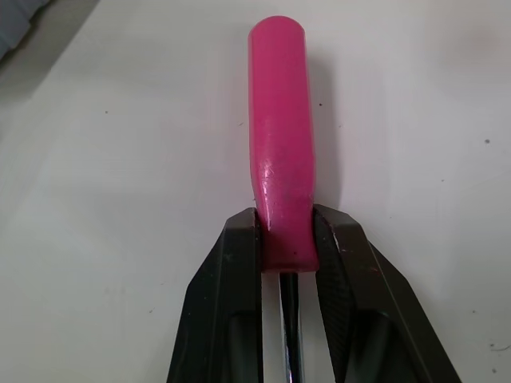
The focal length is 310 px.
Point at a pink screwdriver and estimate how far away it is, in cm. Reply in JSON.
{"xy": [283, 160], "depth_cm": 9.2}
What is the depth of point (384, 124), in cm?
11.1
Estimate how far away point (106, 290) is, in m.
0.095
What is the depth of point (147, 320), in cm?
9.2
